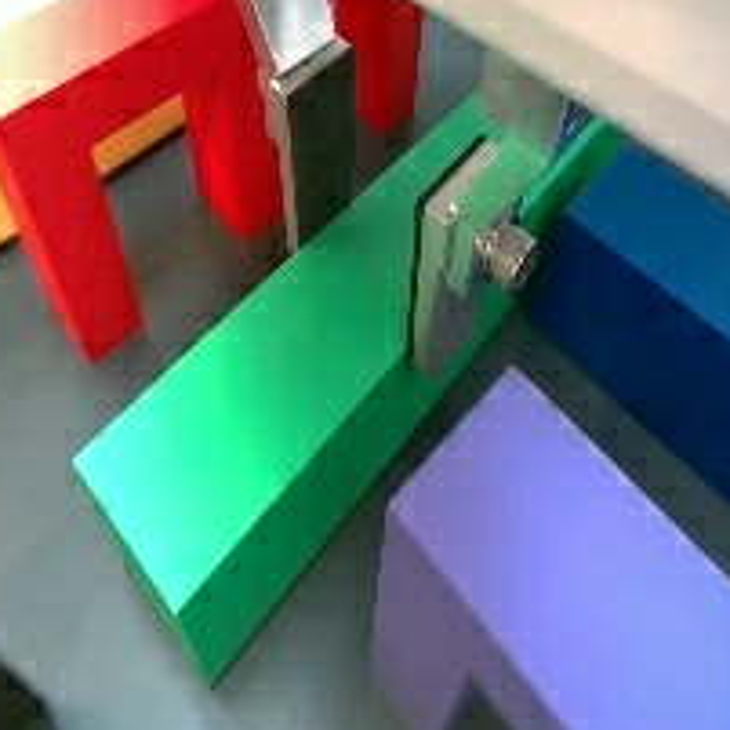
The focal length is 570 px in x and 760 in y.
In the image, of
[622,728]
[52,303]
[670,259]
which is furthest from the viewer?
[52,303]

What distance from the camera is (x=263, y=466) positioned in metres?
0.13

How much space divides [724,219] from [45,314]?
213 mm

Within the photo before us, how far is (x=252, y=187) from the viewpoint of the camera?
197mm

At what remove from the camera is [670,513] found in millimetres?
162

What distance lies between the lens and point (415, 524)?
0.08 metres

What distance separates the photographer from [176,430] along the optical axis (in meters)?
0.13

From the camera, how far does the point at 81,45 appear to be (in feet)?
0.47

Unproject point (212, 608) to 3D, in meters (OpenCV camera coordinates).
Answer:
(-0.033, 0.040, 0.121)

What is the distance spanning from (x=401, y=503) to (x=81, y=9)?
13.7cm

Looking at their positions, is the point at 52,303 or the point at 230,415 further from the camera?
the point at 52,303

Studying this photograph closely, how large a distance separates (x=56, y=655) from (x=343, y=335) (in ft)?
0.31

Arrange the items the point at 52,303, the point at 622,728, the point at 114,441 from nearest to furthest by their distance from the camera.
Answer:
the point at 622,728, the point at 114,441, the point at 52,303

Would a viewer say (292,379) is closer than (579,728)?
No

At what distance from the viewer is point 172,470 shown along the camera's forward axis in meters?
0.13

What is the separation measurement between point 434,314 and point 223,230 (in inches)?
4.31

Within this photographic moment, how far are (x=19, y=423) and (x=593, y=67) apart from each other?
169 millimetres

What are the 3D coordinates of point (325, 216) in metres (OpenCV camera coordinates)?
(-0.012, -0.033, 0.167)

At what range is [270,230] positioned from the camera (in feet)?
0.69

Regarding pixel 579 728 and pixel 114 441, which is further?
pixel 114 441

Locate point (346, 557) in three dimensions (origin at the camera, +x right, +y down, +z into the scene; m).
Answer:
(-0.005, 0.039, 0.151)

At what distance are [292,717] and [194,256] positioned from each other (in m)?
0.12

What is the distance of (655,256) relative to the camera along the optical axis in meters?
0.16
